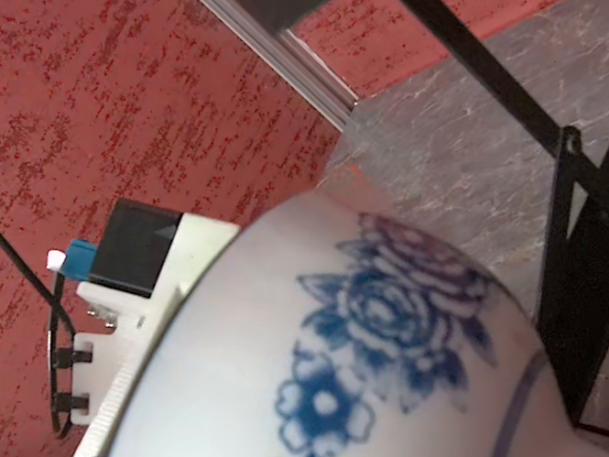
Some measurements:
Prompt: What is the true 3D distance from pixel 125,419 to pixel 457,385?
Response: ~43 mm

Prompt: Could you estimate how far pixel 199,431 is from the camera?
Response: ~73 mm

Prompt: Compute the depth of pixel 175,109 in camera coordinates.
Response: ~747 mm

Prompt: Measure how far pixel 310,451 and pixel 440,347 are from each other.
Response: ~23 mm

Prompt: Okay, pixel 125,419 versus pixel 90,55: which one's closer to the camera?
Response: Pixel 125,419

